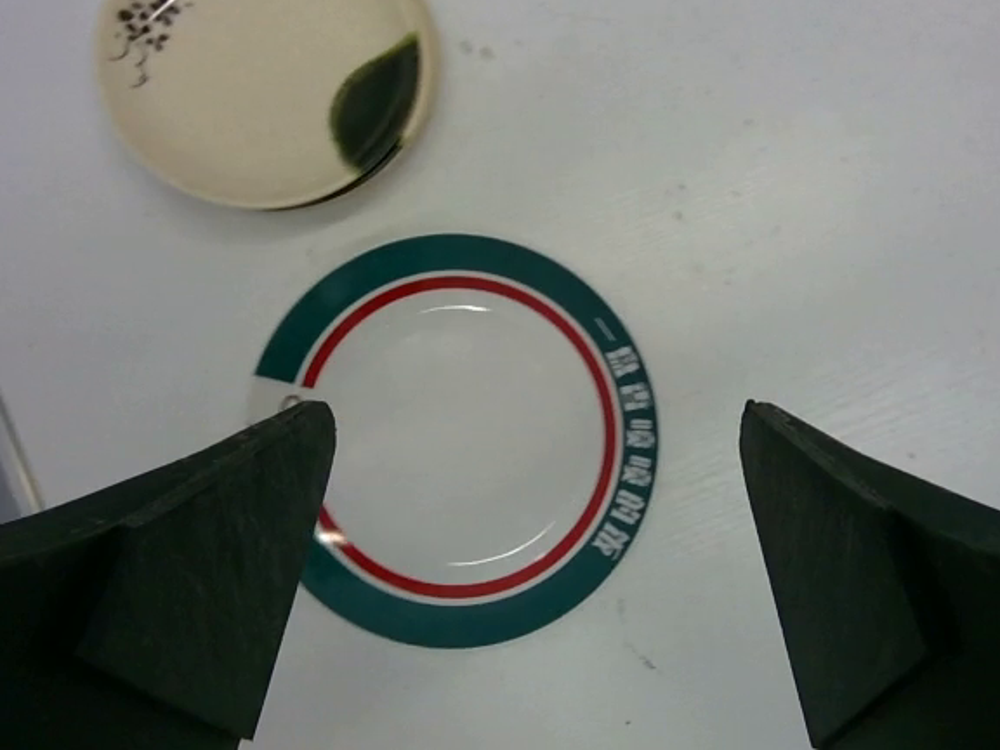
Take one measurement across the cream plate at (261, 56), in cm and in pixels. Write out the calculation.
Real size: about 16.0 cm
Opposite edges: (96, 64), (440, 64)
Apparent size = 440 - 96 = 344 px
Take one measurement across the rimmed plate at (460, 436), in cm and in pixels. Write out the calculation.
Real size: about 21.6 cm
Opposite edges: (401, 239), (523, 634)
Apparent size = sqrt((523 - 401)^2 + (634 - 239)^2) = 413 px
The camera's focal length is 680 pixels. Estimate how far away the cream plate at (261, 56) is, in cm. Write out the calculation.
Distance from the camera = focal length * real size / apparent size = 680 * 16.0 / 344 = 31.6 cm
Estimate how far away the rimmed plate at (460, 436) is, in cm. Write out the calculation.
Distance from the camera = focal length * real size / apparent size = 680 * 21.6 / 413 = 35.6 cm
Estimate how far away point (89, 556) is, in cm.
7.3
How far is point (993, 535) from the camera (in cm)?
7.5
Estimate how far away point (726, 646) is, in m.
0.360
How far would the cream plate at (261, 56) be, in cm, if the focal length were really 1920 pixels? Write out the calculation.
Distance from the camera = focal length * real size / apparent size = 1920 * 16.0 / 344 = 89.3 cm
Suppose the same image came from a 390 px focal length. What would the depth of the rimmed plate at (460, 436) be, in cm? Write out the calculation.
Distance from the camera = focal length * real size / apparent size = 390 * 21.6 / 413 = 20.4 cm
